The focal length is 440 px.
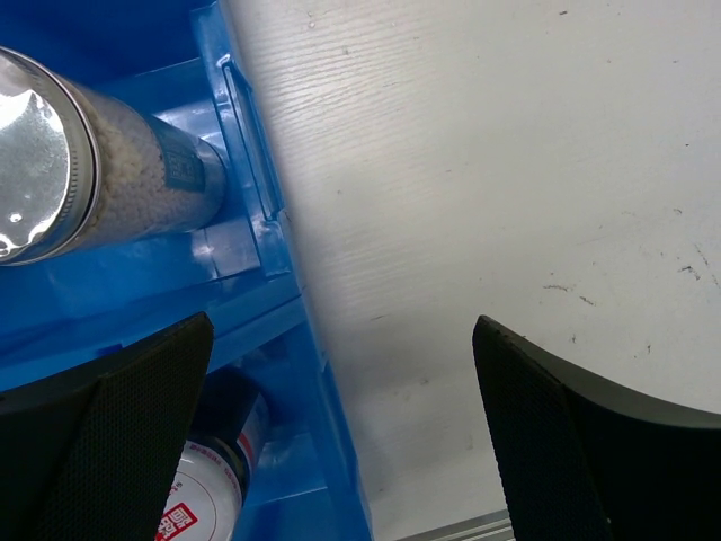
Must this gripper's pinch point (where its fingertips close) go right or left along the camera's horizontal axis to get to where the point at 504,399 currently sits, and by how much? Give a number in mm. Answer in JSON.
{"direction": "right", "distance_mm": 45}

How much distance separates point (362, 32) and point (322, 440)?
0.227 metres

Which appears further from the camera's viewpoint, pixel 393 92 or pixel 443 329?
pixel 443 329

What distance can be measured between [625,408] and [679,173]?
0.260 m

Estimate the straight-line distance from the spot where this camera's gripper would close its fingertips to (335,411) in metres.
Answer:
0.110

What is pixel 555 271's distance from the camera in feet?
0.901

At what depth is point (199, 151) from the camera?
223 mm

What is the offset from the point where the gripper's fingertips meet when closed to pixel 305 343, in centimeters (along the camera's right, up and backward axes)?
(-2.2, -1.7, -7.4)

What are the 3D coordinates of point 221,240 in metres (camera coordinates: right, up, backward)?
(-0.083, 0.022, -0.263)

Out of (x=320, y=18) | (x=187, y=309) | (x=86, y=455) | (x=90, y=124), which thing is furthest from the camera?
(x=320, y=18)

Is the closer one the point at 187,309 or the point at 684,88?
the point at 187,309

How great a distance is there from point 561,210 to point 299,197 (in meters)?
0.160

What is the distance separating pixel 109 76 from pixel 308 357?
18.8 cm

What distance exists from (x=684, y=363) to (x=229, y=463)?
0.288 meters

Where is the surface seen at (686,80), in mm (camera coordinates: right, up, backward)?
(193, 116, -258)

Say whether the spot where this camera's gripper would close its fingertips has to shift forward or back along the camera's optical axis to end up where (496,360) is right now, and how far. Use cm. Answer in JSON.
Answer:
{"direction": "back", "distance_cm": 2.5}

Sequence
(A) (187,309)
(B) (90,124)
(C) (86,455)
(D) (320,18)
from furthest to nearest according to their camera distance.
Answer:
(D) (320,18), (A) (187,309), (B) (90,124), (C) (86,455)

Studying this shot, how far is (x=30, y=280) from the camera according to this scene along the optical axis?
0.263m

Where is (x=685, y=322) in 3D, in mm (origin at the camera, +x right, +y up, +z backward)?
(211, -30, -283)

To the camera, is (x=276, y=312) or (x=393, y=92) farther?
(x=393, y=92)

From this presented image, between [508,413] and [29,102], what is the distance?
0.145m

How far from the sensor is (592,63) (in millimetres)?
255

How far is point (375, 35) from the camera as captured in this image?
0.250m

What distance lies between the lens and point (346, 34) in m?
0.249

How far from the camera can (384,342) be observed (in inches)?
10.97

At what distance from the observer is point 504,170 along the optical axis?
0.865ft

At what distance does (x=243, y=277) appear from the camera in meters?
0.247
